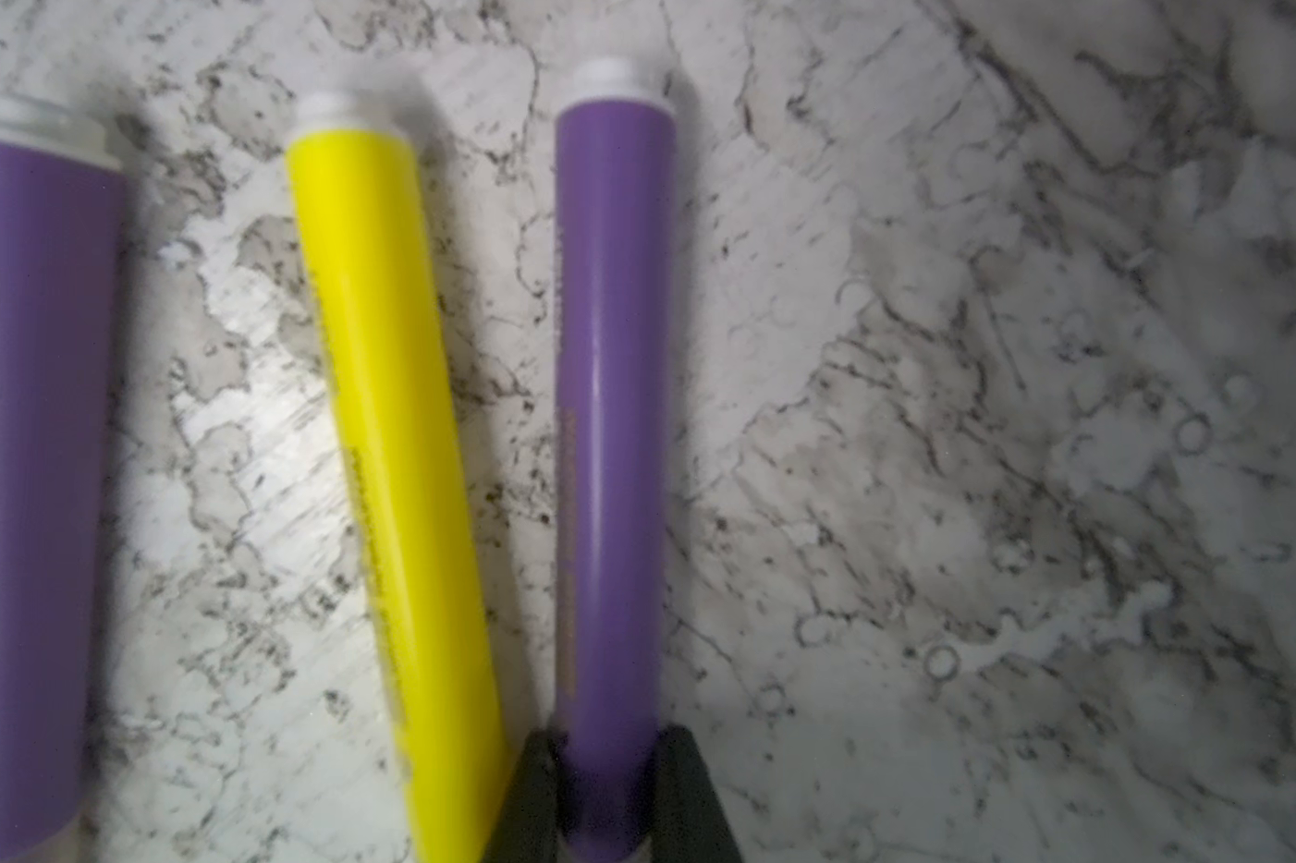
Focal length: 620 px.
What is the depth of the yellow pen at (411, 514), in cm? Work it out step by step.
Physical span ≈ 1.4 cm
Opposite edges: (357, 524), (468, 505)
Span in pixels = sqrt((468 - 357)^2 + (524 - 505)^2) = 113 px
Depth = focal length * physical span / span in pixels = 620 * 1.4 / 113 = 7.7 cm
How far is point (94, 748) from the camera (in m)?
0.10
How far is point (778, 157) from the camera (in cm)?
8.5
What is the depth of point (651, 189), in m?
0.07
